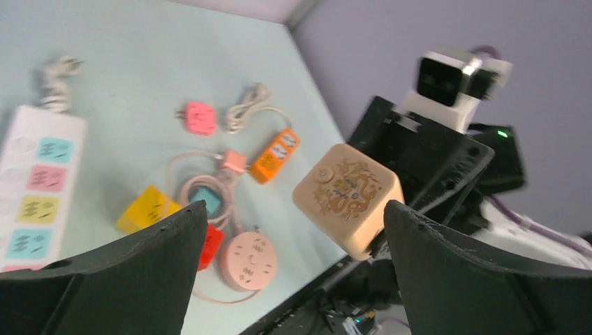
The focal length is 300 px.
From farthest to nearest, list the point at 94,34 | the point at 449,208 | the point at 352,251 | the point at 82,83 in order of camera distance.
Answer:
the point at 94,34 → the point at 82,83 → the point at 449,208 → the point at 352,251

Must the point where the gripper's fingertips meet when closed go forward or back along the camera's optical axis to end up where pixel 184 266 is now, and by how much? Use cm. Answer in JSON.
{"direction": "back", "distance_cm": 3.1}

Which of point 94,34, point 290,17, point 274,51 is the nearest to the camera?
point 94,34

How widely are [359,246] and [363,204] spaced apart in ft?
0.087

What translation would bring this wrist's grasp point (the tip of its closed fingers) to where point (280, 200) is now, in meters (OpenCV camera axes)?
(-0.037, 0.052, 0.509)

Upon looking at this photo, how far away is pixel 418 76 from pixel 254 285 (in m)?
0.415

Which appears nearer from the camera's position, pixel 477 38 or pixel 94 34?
pixel 94 34

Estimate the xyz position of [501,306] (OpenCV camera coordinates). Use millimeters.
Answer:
(43, 29, 62)

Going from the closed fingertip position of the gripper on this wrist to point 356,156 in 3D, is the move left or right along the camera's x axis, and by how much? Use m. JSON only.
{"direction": "right", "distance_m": 0.040}

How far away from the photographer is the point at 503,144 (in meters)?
0.291

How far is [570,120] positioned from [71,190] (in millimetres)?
878

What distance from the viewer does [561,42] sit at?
1.898ft

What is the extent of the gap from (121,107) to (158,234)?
50.5 cm

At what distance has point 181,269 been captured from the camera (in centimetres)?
11.5

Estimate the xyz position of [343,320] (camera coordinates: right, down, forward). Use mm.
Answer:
(96, 320, 625)

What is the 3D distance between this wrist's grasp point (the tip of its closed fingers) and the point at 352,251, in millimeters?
64

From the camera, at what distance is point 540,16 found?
0.589 meters

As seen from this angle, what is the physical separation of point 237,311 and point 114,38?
54.5 cm

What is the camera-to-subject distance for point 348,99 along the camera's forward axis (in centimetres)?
90.9

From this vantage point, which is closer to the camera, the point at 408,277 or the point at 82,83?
the point at 408,277

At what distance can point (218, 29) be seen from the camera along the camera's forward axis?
0.750 m

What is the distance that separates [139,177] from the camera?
487 millimetres

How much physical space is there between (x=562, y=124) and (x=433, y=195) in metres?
0.589

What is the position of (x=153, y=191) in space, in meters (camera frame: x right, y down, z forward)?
(-0.210, 0.034, 0.434)

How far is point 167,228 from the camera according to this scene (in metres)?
0.105

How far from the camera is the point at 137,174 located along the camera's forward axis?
0.487 meters

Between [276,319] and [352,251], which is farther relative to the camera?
[276,319]
